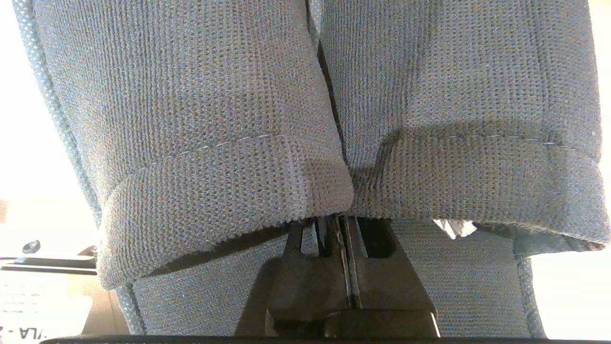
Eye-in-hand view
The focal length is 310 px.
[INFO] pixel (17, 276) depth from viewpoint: 364 mm
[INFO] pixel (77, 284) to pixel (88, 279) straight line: 14 mm
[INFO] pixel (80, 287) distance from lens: 372 mm
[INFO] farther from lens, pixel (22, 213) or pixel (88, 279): Pixel (22, 213)
